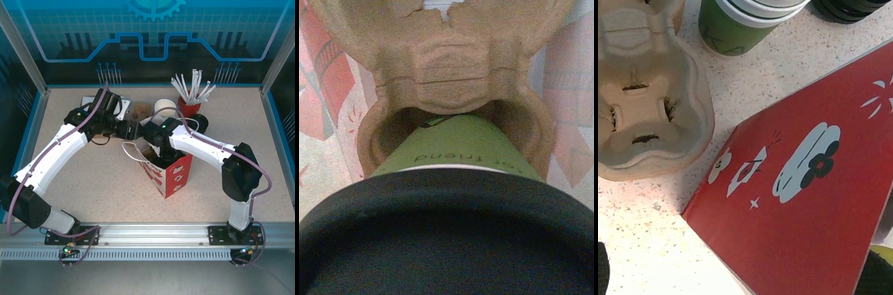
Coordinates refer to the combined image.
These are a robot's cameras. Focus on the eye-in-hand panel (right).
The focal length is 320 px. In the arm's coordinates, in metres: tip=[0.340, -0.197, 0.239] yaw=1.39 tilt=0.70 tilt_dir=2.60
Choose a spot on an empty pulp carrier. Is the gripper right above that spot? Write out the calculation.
Empty pulp carrier: pixel (620, 67)
Going straight down, the gripper lands at: (662, 217)
Error right in the image ≈ -0.041 m
Error up in the image ≈ 0.117 m
Image right, in the arm's axes = (cos(yaw), sin(yaw)) = (cos(1.39), sin(1.39)) = (0.180, 0.984)
Image up, in the arm's axes = (-sin(yaw), cos(yaw)) = (-0.984, 0.180)
Move = error right × image right + error up × image up = -0.041 × (0.180, 0.984) + 0.117 × (-0.984, 0.180) = (-0.123, -0.019) m
New position = tip + move = (0.340, -0.197) + (-0.123, -0.019) = (0.217, -0.216) m
Length of the move = √((-0.123)² + (-0.019)²) = 0.124 m
Lined up (within 0.02 m)? 0.124 ≥ 0.02, so no
